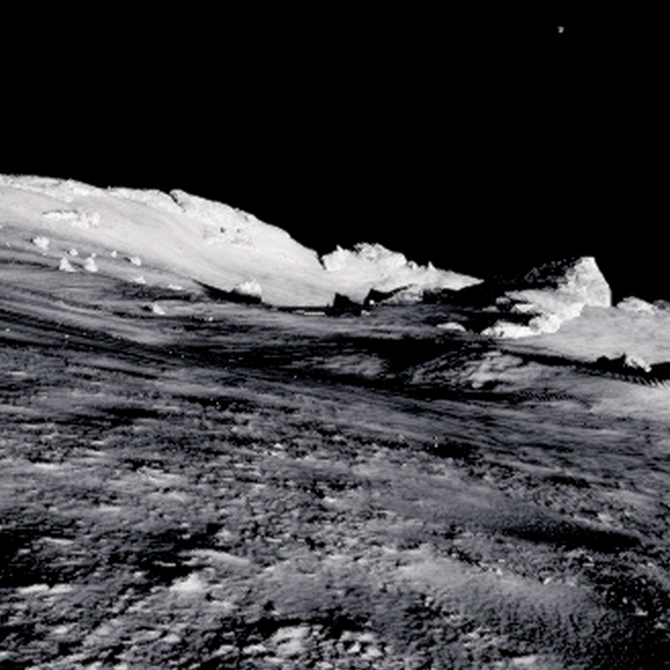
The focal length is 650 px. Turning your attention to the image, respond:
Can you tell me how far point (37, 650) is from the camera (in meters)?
1.26

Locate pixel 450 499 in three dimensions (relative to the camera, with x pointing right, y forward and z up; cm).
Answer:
(67, 369, -97)

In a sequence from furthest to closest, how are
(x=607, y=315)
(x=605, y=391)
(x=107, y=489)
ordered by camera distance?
1. (x=607, y=315)
2. (x=605, y=391)
3. (x=107, y=489)

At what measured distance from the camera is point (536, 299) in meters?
69.1

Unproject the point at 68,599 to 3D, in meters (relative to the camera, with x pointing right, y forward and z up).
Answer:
(-0.64, 1.49, -0.64)

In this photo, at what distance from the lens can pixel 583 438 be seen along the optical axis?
14051mm

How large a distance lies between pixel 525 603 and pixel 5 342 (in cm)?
527

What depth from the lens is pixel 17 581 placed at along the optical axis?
1529mm

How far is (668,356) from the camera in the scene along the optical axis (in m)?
59.9

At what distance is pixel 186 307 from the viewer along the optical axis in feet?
154

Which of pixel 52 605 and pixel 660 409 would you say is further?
pixel 660 409

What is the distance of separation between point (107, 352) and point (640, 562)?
229 inches

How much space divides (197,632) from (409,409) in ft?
30.4

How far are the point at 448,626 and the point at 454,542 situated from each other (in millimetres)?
937

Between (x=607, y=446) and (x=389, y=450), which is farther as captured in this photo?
(x=607, y=446)

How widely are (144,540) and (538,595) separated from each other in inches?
57.1

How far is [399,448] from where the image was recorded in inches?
209

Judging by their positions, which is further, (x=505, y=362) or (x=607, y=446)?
(x=505, y=362)

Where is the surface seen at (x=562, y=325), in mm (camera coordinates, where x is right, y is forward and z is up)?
(21537, 62668, 447)

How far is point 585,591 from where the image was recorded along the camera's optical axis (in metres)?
2.51

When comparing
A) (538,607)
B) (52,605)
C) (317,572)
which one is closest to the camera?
(52,605)

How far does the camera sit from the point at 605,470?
773 centimetres

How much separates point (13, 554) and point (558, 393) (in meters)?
27.1
